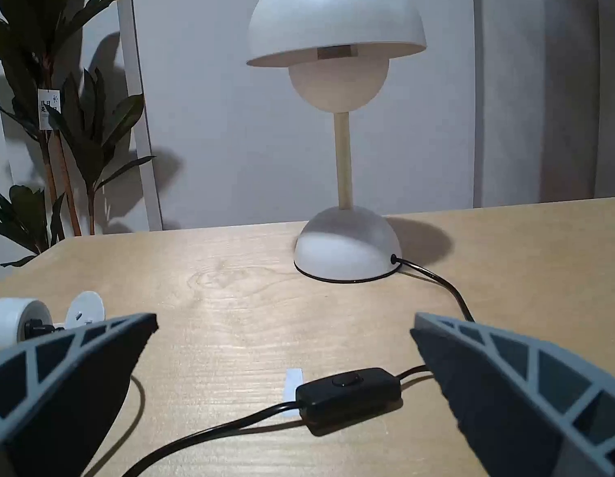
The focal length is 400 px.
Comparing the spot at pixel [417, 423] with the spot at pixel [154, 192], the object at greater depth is the spot at pixel [154, 192].
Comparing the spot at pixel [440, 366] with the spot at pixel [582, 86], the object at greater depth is the spot at pixel [582, 86].
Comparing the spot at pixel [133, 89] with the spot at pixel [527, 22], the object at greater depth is the spot at pixel [527, 22].
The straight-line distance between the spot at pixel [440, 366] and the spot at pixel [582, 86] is 2.25 m.
